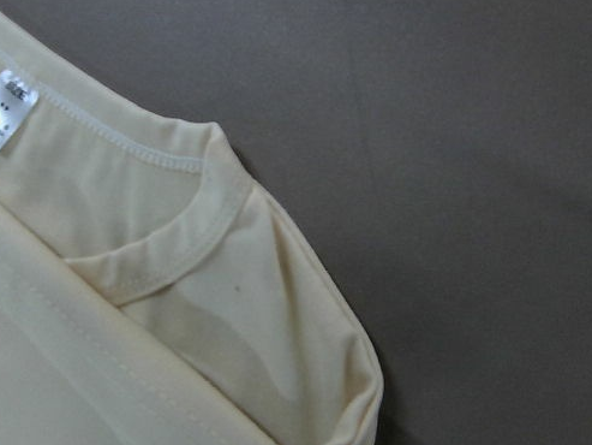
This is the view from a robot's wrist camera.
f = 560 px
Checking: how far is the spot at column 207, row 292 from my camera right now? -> Approximately 177 mm
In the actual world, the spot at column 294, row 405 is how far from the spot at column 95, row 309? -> Approximately 71 mm
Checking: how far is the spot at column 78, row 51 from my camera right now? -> Approximately 196 mm
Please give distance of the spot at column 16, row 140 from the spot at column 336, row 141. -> Approximately 119 mm
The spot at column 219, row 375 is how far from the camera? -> Approximately 175 mm
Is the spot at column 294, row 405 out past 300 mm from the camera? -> No
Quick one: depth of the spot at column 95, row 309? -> Approximately 180 mm
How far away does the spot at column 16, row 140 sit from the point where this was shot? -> Approximately 199 mm
